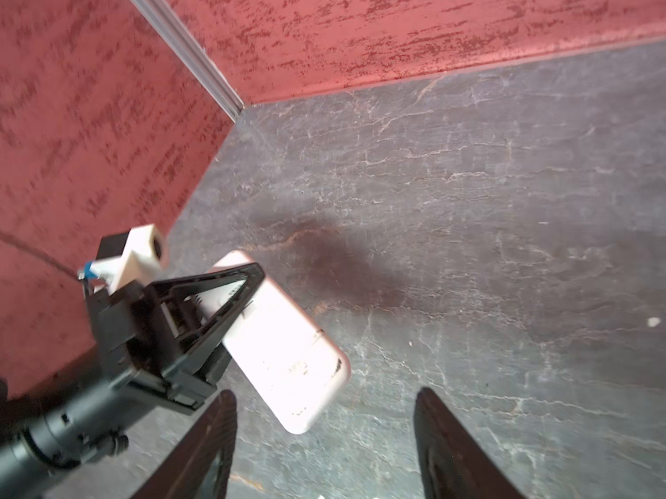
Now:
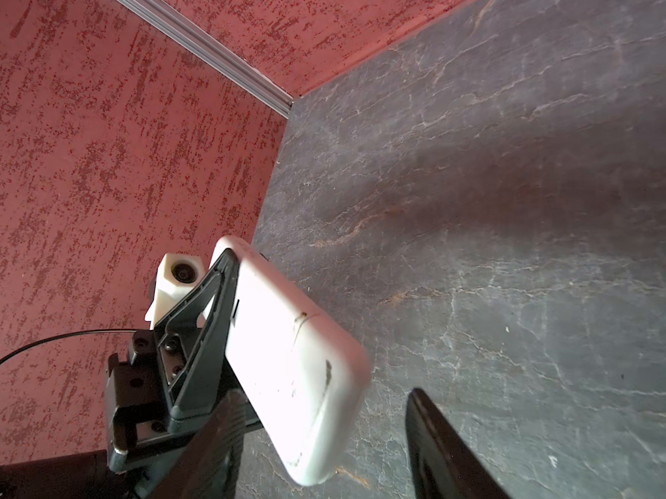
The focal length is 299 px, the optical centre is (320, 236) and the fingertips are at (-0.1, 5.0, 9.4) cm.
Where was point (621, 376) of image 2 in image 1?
[486, 385]
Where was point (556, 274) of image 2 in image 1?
[452, 303]
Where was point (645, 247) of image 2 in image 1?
[511, 290]
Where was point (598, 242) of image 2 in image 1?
[482, 282]
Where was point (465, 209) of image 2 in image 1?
[390, 240]
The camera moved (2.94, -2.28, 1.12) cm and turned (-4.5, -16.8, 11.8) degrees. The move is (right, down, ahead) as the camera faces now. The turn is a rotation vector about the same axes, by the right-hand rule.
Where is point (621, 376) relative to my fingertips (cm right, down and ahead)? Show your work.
In image 1: (486, 385)
Lens distortion: small, but non-square pixels can throw off triangulation
Depth by eye: about 18.4 cm
Right of the camera: about 18.6 cm
Down from the camera: about 8.1 cm
Offset = (right, down, depth) - fingertips = (18.6, 8.1, 18.4) - (-0.1, 5.0, 9.4) = (18.7, 3.1, 9.0) cm
Between the fingers? no
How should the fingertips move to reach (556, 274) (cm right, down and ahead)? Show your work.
In image 1: (452, 303)
Lens distortion: small, but non-square pixels can throw off triangulation
Depth by eye: about 22.2 cm
Right of the camera = (x - centre x) * depth / focal length = (556 - 320) * 22.2 / 299 = 17.5 cm
Down from the camera = (y - centre y) * depth / focal length = (274 - 236) * 22.2 / 299 = 2.8 cm
Offset = (right, down, depth) - fingertips = (17.5, 2.8, 22.2) - (-0.1, 5.0, 9.4) = (17.6, -2.2, 12.8) cm
Between the fingers? no
